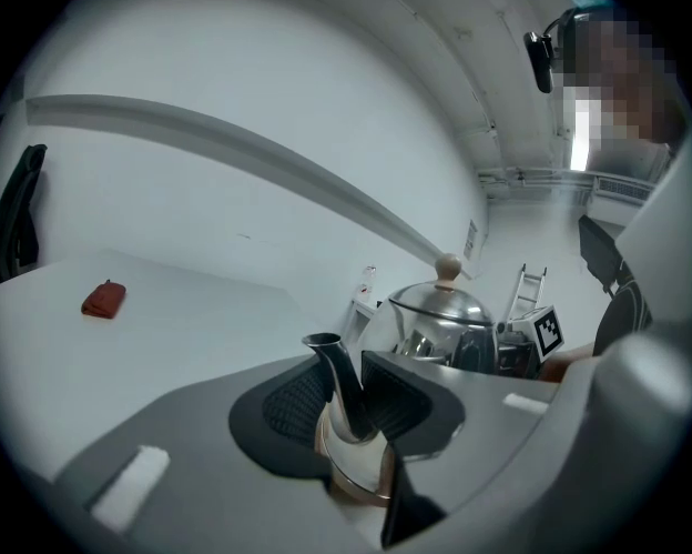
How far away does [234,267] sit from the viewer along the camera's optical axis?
2.683 ft

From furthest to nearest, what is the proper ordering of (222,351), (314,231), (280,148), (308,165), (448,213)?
(448,213), (314,231), (308,165), (280,148), (222,351)

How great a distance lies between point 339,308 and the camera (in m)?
1.285

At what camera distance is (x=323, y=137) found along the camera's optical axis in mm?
752

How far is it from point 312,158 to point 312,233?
0.438m

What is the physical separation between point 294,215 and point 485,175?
9.815 ft

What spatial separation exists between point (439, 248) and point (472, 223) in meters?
1.146

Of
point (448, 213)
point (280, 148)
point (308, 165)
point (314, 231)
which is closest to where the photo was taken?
point (280, 148)

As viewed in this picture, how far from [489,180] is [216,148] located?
132.19 inches

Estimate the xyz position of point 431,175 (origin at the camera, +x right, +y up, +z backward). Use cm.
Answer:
(80.5, 95.0, -132.3)

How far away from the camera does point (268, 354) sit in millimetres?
356

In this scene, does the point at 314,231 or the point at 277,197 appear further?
the point at 314,231

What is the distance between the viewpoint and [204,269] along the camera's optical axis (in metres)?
0.729

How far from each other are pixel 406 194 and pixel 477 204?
1894 mm

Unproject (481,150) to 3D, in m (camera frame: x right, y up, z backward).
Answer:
(1.847, 1.725, -1.555)

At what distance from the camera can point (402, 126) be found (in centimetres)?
101.1

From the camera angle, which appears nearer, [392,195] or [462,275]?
[392,195]

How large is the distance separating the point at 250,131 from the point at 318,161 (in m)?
0.374

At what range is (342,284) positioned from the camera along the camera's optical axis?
1.243m

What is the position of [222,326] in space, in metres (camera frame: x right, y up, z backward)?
(-0.333, -0.135, -0.384)

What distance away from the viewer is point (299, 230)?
0.973 m

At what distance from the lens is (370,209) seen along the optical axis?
47.01 inches

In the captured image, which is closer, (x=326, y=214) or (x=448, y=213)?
(x=326, y=214)
